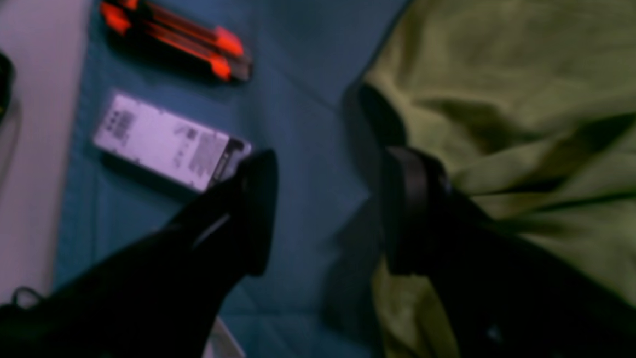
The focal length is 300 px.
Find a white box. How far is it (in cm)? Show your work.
Location: (168, 142)
Edges: (159, 175), (182, 116)
Apparent size = sqrt((182 - 159)^2 + (175 - 116)^2) = 63 px
Physical size: about 4.8 cm
Distance from the camera = focal length * physical size / apparent size = 300 * 4.8 / 63 = 22.9 cm
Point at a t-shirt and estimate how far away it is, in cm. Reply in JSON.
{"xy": [530, 97], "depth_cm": 20.1}
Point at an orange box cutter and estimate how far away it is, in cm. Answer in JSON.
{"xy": [174, 35], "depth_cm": 23.8}
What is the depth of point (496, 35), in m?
0.212
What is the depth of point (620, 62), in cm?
19.7
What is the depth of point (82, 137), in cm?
25.6
